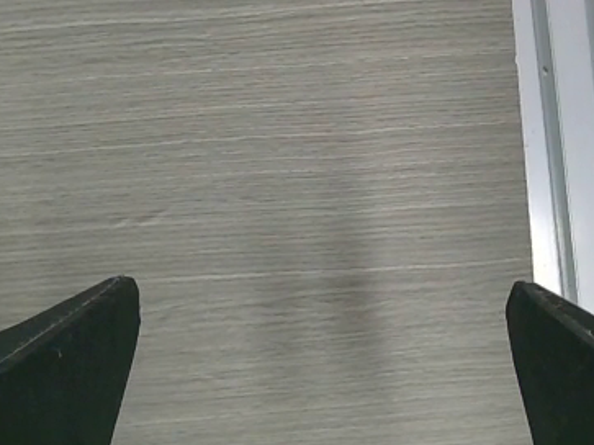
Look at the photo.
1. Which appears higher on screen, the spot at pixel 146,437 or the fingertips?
The fingertips.
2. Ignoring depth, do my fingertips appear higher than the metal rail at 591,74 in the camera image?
No.
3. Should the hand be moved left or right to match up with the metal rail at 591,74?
Right.
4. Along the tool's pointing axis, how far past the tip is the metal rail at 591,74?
~20.2 centimetres.
